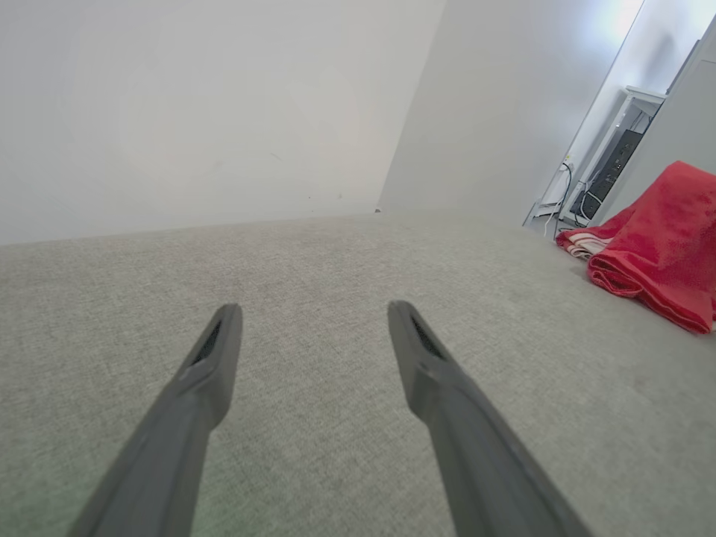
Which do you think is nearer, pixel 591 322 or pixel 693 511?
pixel 693 511

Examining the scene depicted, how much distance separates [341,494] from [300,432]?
0.089 feet

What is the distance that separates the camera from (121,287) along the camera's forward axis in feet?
0.64

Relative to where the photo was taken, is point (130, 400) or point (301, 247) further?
point (301, 247)

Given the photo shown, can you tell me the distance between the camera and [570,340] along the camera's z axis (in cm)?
25.9

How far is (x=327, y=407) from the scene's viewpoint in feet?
0.52

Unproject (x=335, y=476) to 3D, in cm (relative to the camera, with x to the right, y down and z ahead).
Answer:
(-0.8, 7.5, 13.4)

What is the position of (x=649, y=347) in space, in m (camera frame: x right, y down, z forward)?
(0.212, 0.058, 0.285)

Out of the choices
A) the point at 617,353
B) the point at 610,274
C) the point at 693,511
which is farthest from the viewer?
the point at 610,274

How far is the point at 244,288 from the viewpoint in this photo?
218mm

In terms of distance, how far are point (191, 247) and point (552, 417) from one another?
239 millimetres

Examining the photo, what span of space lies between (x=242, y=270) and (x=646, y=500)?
9.23 inches

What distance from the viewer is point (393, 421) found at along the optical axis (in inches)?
6.34

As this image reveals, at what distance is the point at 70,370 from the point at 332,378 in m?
0.11

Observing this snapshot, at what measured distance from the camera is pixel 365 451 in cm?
14.6

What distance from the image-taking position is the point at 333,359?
183mm

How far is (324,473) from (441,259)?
22.7 cm

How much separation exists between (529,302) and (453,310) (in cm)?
7.9

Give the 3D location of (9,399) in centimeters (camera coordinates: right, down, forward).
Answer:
(-13.2, 5.0, 12.2)

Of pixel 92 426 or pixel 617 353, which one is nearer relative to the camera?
pixel 92 426

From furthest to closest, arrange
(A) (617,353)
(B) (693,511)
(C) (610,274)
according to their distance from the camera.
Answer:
(C) (610,274)
(A) (617,353)
(B) (693,511)

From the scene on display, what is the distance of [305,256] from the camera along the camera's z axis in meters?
0.28

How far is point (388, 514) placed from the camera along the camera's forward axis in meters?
0.13
